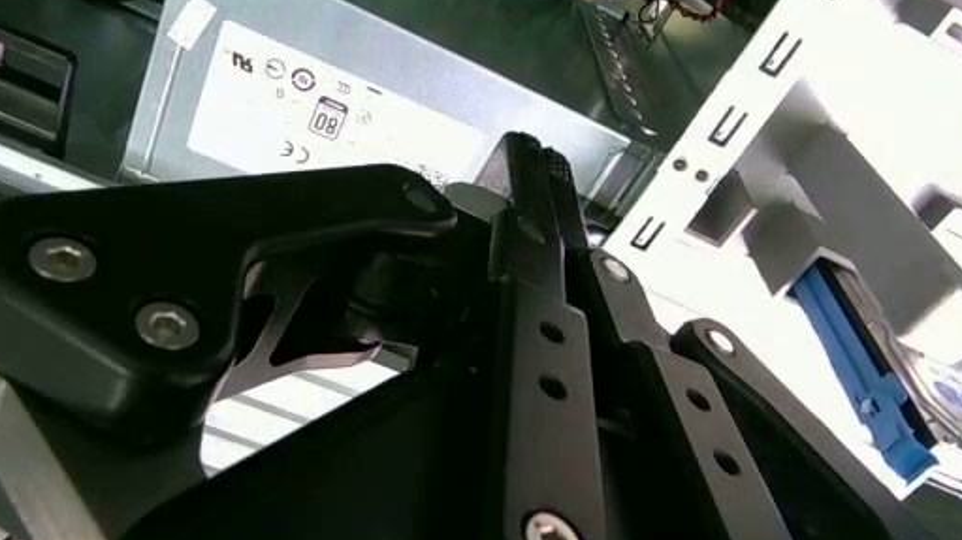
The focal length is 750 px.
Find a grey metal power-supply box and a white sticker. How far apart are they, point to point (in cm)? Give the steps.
Grey metal power-supply box: at (336, 32), depth: about 19.9 cm
White sticker: at (198, 10), depth: about 19.7 cm
Gap in the image plane: about 3.7 cm
Depth gap = 19.9 - 19.7 = 0.2 cm
Distance = sqrt(gap in the image plane^2 + depth gap^2) = sqrt(3.7^2 + 0.2^2) = 3.7 cm
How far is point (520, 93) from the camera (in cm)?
20.7
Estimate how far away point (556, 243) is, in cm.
12.1
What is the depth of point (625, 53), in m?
0.29
